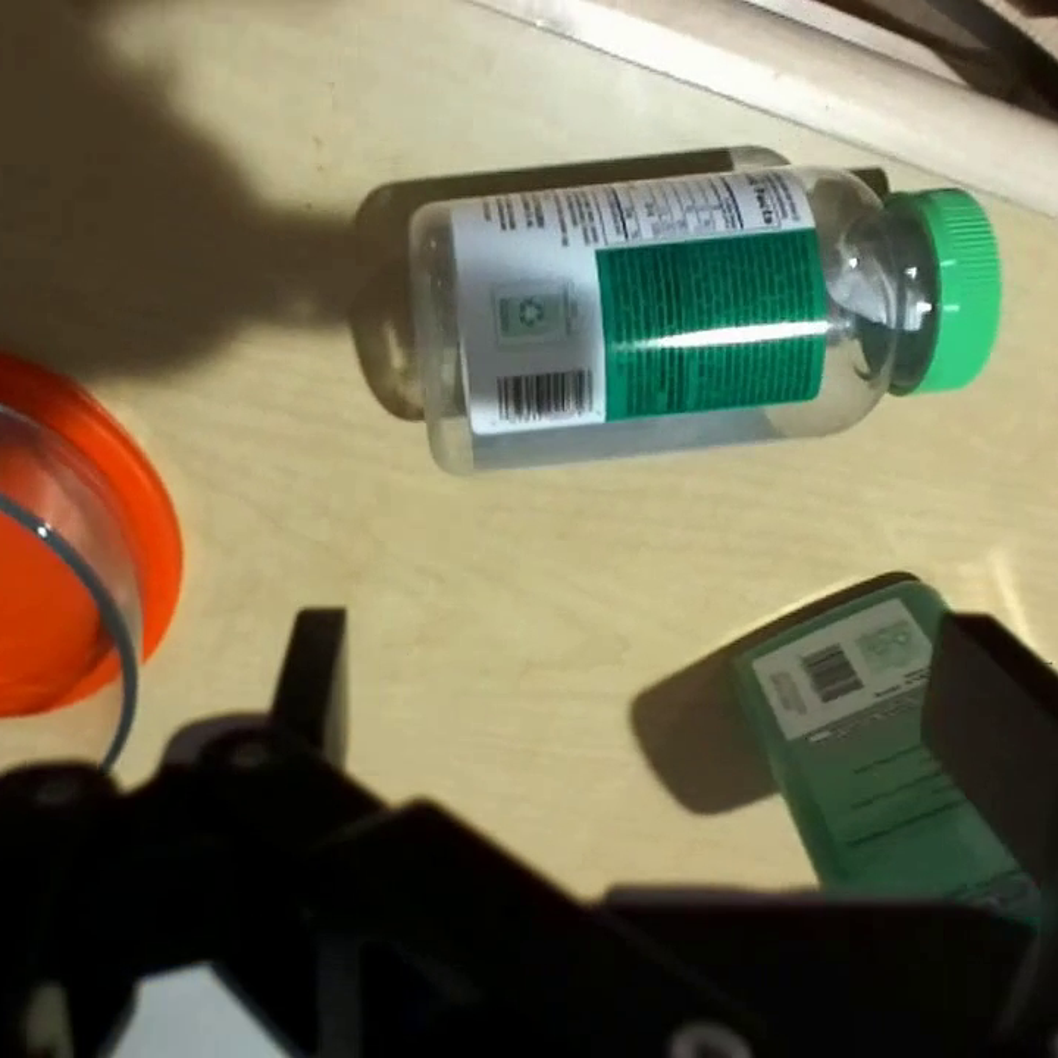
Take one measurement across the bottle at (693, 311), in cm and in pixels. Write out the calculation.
Actual size ≈ 15.9 cm
Edge pixels: (415, 340), (998, 280)
Apparent size = √((998 - 415)² + (340 - 280)²) = 586 px
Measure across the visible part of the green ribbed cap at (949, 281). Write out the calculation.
Actual size ≈ 5.5 cm
Edge pixels: (937, 190), (964, 385)
Apparent size = √((964 - 937)² + (385 - 190)²) = 197 px
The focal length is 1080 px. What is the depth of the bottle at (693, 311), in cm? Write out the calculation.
Distance = focal length × actual size / apparent size = 1080 × 15.9 / 586 = 29.3 cm
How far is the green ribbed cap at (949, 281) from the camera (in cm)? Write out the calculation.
Distance = focal length × actual size / apparent size = 1080 × 5.5 / 197 = 30.2 cm
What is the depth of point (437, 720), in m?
0.454
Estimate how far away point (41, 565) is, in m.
0.387
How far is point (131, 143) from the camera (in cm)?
33.6
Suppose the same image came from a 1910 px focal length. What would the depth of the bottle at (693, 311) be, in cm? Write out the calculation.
Distance = focal length × actual size / apparent size = 1910 × 15.9 / 586 = 51.8 cm
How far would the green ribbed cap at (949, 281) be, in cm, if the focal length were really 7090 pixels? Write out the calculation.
Distance = focal length × actual size / apparent size = 7090 × 5.5 / 197 = 197.9 cm
